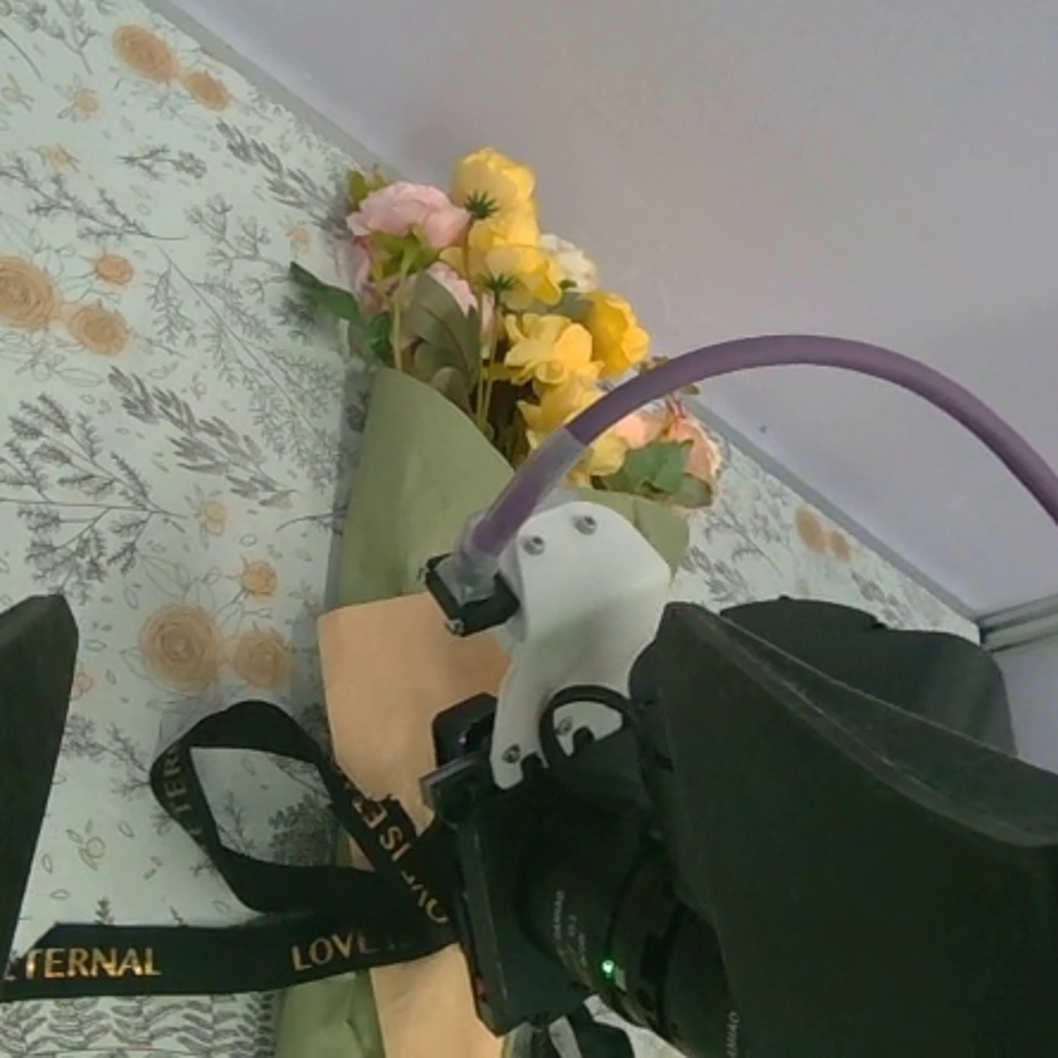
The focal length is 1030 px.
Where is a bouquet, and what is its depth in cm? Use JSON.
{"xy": [474, 307], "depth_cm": 57.9}
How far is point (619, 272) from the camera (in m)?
0.74
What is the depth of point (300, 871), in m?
0.42
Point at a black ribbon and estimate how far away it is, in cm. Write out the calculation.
Location: (355, 916)
Edge pixels: (219, 712), (229, 993)
Span in pixels = √((229 − 219)² + (993 − 712)²) = 281 px
True span ≈ 10.9 cm
Distance = focal length × true span / span in pixels = 1030 × 10.9 / 281 = 40.0 cm
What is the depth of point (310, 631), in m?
0.49
